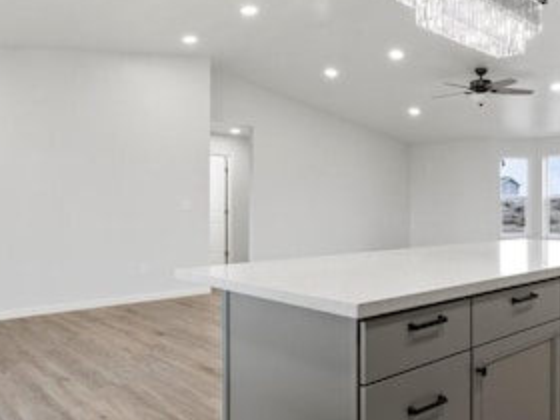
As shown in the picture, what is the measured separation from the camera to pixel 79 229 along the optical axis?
6166 mm

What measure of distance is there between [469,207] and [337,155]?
104 inches

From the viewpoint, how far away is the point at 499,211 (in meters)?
9.32

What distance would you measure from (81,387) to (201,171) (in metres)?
3.45

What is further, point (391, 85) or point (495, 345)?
point (391, 85)

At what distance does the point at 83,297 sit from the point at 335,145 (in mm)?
4690

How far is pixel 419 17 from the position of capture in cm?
251

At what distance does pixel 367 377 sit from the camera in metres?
1.33

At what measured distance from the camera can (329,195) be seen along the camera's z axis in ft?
30.2

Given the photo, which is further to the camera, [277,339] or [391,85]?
[391,85]

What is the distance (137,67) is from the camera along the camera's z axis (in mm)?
6393

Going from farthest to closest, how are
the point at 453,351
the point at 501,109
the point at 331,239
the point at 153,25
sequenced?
the point at 331,239
the point at 501,109
the point at 153,25
the point at 453,351

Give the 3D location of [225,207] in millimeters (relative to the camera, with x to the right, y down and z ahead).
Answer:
(-816, -66, 9124)

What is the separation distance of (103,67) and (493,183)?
6.50 m

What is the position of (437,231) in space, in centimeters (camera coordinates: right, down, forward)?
(301, 39, 1031)

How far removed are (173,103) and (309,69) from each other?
1832mm

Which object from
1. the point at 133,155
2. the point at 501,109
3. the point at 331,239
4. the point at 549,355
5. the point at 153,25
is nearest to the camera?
the point at 549,355

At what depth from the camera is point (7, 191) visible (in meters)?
5.84

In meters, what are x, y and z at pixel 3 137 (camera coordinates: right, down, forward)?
(-2.63, -0.72, 5.81)

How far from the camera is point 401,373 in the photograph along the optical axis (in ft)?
4.57

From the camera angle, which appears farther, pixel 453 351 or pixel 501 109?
pixel 501 109

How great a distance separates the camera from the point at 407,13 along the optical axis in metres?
5.18

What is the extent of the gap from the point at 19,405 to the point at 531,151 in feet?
27.5
